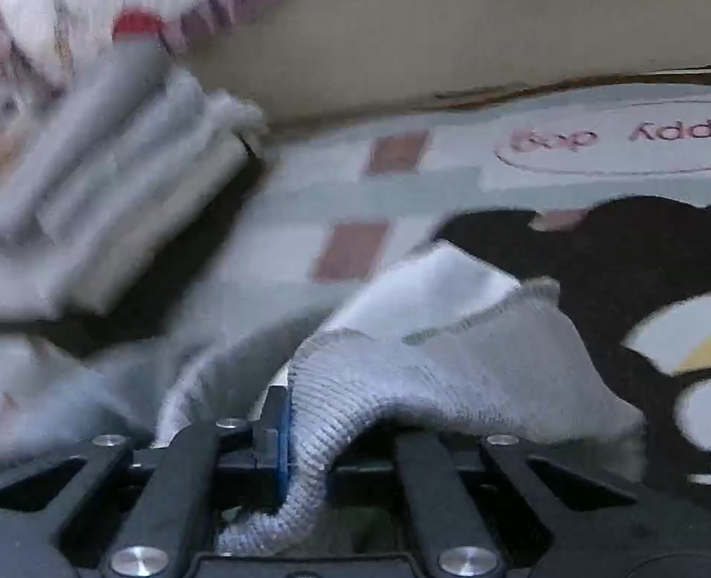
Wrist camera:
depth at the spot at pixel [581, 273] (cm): 35.3
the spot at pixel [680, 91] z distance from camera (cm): 41.1
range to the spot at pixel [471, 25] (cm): 49.0
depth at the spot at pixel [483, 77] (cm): 53.4
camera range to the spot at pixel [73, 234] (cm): 42.1
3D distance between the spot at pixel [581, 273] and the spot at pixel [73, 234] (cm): 39.5
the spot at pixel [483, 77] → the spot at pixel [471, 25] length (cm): 6.1
